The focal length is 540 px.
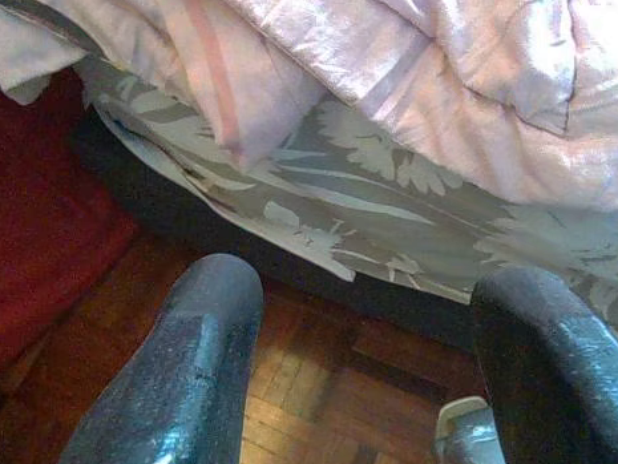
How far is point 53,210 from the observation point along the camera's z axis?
664mm

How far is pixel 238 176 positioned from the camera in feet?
1.507

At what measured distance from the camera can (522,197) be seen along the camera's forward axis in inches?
11.58

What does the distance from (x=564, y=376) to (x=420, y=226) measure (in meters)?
0.350

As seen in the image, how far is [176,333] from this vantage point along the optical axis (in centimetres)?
7.0

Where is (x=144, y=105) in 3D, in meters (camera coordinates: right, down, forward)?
(-0.132, -0.100, 0.435)

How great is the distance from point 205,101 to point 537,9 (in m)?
0.189

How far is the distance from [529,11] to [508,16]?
0.010 meters

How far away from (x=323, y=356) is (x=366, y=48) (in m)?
0.456

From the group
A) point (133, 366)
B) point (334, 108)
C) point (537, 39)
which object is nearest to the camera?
point (133, 366)

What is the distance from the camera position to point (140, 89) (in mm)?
420

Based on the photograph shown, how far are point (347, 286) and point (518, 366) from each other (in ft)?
1.608

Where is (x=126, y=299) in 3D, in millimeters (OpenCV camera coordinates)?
(-253, 95, 744)

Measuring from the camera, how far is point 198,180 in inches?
19.55

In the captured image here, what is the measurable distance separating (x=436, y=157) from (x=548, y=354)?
0.249 metres

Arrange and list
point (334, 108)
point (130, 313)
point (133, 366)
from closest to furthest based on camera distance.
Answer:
point (133, 366)
point (334, 108)
point (130, 313)

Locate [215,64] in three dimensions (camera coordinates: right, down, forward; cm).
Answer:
(-5.5, -9.7, 31.9)

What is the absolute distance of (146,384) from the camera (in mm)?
61

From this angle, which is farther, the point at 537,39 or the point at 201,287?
the point at 537,39

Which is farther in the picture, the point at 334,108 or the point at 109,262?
the point at 109,262

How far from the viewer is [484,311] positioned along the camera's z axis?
0.098m

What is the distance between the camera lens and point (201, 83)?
32.6cm
